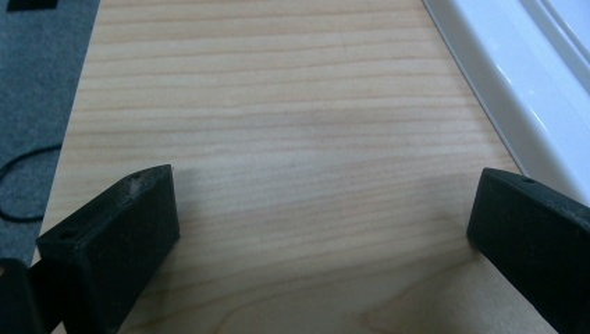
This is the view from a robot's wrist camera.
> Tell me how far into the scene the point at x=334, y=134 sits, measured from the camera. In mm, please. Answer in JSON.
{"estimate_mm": 111}
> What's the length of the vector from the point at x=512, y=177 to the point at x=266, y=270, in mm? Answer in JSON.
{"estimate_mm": 72}
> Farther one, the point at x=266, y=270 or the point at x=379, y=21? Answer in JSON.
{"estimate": "point at x=379, y=21"}
